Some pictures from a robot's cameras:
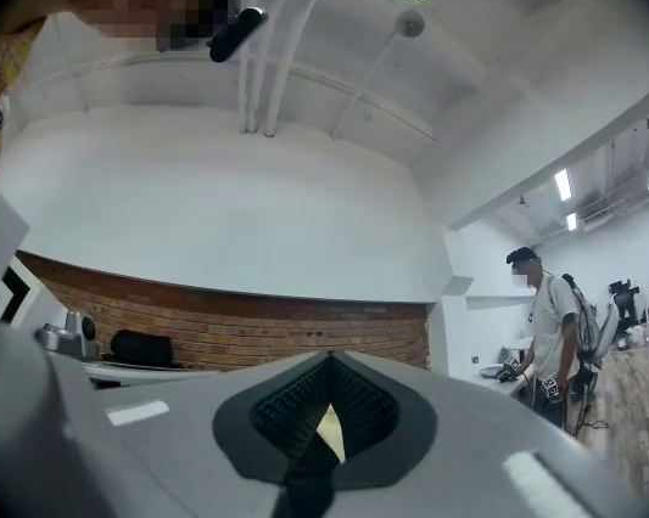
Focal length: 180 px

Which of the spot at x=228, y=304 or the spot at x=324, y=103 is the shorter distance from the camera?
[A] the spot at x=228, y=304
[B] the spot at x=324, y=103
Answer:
[A]
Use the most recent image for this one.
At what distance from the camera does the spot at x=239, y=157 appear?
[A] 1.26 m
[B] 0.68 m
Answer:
[A]
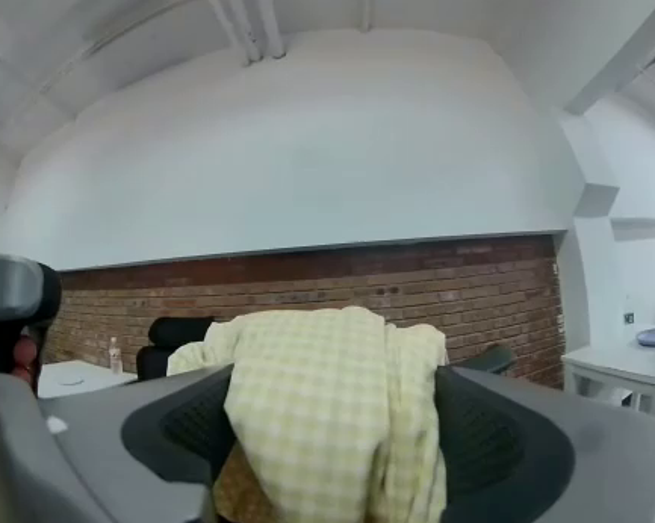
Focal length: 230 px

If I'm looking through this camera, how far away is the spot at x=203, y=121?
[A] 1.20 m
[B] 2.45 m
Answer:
[A]
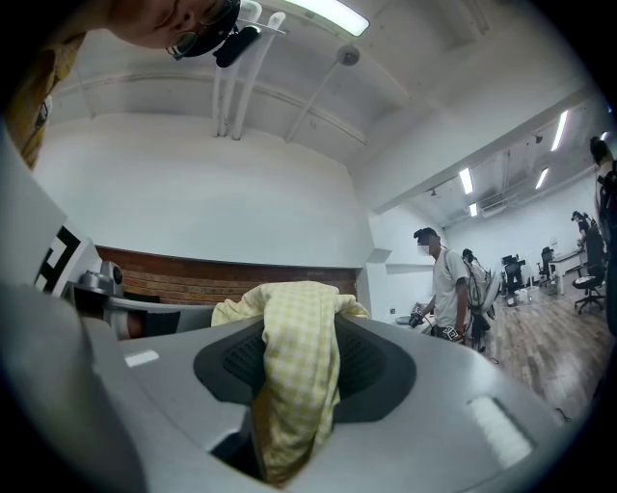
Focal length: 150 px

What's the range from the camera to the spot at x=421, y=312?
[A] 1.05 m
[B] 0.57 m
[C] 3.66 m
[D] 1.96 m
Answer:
[A]
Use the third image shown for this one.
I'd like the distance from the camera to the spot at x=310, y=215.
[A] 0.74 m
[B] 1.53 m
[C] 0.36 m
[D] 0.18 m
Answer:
[B]
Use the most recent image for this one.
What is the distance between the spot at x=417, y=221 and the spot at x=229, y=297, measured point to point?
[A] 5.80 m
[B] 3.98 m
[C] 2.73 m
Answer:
[B]
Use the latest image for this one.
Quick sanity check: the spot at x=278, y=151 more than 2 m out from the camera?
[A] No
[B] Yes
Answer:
[A]
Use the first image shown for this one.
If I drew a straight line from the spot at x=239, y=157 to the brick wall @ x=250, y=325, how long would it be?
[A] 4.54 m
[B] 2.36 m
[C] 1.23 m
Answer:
[C]
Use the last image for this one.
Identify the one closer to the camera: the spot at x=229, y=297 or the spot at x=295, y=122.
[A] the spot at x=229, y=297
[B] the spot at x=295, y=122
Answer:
[A]
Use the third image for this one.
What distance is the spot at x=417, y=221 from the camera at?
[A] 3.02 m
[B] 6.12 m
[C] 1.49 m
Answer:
[A]
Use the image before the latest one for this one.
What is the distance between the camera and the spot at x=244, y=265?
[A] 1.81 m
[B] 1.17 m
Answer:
[B]
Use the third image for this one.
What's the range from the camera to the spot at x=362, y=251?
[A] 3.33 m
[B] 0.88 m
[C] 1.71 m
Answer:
[C]
